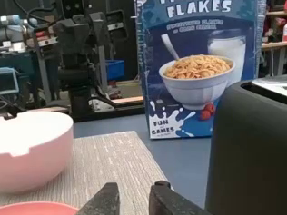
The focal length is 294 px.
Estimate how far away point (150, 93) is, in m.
0.56
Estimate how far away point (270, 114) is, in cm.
16.7
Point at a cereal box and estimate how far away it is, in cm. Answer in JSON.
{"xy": [201, 61], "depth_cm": 47.4}
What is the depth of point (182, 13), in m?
0.48
